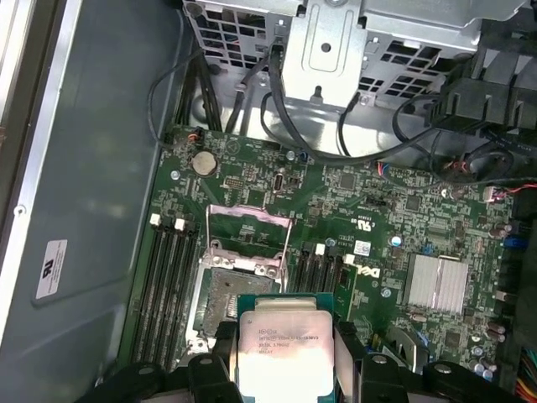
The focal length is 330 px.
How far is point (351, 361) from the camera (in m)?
0.12
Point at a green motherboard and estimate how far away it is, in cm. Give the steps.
Position in the image: (366, 232)
Edge pixels: (141, 244), (494, 301)
Span in pixels = √((494 - 141)² + (301 - 244)²) = 358 px
Actual span ≈ 30.1 cm
Distance from the camera = focal length × actual span / span in pixels = 330 × 30.1 / 358 = 27.7 cm
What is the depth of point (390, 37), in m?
0.21
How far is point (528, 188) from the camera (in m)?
0.27
